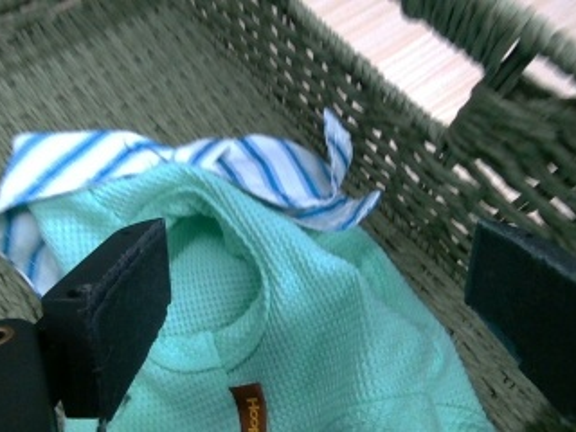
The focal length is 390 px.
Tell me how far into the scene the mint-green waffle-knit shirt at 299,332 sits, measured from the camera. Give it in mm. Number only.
151
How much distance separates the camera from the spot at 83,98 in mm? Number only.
215
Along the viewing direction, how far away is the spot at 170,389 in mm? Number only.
151
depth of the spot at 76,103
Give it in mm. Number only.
213
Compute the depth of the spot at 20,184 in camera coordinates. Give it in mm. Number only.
161
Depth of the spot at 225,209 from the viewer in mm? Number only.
156
